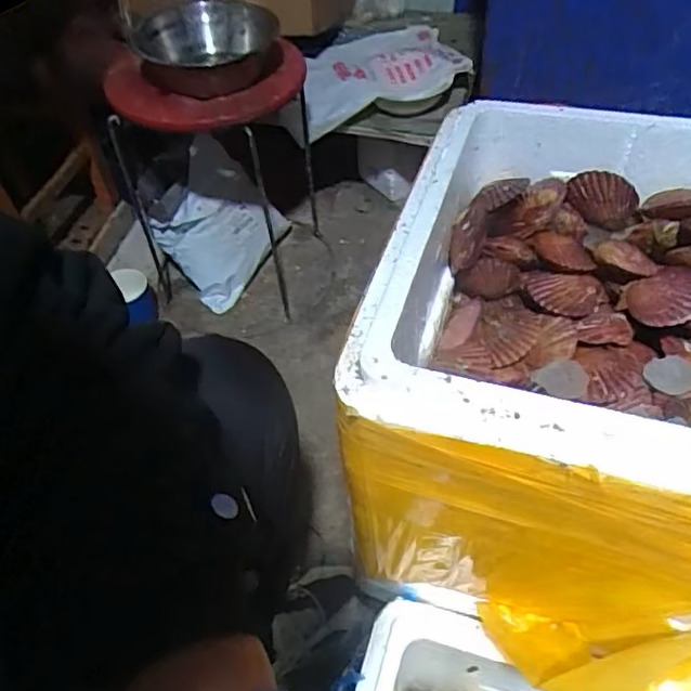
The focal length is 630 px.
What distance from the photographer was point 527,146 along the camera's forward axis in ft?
2.00

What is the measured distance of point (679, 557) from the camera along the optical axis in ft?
1.23

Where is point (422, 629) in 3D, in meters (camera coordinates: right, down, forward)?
(0.071, 0.262, 0.579)

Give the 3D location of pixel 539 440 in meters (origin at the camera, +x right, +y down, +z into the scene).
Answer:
(0.110, 0.054, 0.356)

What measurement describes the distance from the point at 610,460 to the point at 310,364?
2.809 feet

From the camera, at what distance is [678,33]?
1122 mm

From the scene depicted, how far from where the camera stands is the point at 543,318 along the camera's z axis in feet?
1.89

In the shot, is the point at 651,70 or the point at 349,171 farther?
the point at 349,171

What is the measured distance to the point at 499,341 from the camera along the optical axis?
56.8cm

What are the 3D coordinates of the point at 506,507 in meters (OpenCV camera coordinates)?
(0.103, 0.104, 0.401)

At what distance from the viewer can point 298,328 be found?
1.24 meters

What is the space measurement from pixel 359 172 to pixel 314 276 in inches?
15.74

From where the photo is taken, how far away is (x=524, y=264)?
585 millimetres

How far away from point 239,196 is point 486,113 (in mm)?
816

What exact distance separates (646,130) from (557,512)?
36.0 cm

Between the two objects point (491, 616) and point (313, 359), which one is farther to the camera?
point (313, 359)

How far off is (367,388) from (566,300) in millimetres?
270

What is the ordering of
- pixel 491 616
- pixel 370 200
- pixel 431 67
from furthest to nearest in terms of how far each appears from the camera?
pixel 370 200 > pixel 431 67 > pixel 491 616

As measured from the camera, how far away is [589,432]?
0.35 metres

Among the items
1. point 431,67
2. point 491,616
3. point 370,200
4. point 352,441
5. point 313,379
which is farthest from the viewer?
point 370,200

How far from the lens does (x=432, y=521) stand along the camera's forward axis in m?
0.45

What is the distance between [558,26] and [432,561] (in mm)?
1111

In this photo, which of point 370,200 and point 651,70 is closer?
point 651,70
